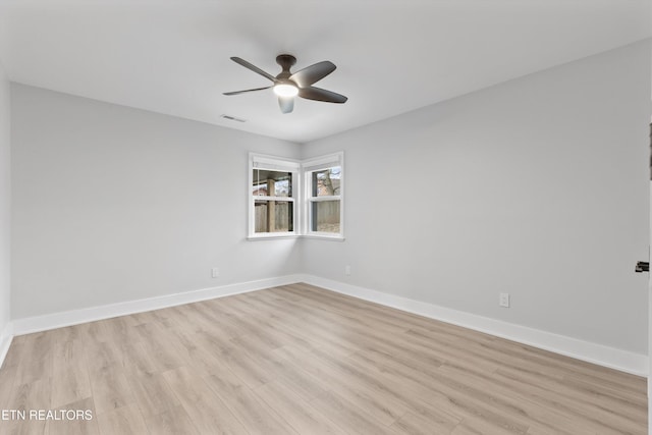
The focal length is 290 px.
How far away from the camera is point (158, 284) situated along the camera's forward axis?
3.71 meters

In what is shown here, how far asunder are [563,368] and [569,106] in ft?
6.95

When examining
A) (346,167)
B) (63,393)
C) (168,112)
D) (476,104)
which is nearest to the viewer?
(63,393)

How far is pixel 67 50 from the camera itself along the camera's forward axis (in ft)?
7.63

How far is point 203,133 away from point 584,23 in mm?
4049

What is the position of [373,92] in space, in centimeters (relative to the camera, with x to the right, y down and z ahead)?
(50, -132, 311)

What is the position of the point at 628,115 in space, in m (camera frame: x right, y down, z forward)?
(2.29, -0.77, 2.23)

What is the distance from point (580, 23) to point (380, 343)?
9.34 feet

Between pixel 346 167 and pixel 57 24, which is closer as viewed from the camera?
pixel 57 24

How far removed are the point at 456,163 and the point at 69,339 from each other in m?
4.23

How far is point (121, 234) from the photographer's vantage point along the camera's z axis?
11.3 ft

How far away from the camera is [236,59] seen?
2008mm

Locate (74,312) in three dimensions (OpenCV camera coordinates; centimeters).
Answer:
(-269, 102, 316)

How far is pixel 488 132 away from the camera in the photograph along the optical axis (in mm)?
2969

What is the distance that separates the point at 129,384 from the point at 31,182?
2.37 metres

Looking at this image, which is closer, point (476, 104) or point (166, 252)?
point (476, 104)

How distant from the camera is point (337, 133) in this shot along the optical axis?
15.1ft

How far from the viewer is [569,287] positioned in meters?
2.49

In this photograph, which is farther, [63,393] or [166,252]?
[166,252]

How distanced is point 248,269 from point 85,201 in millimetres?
2177

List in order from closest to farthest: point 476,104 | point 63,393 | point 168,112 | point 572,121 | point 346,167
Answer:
point 63,393 < point 572,121 < point 476,104 < point 168,112 < point 346,167

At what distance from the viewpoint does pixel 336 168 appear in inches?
187

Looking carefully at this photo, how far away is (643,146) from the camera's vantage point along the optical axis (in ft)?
7.07
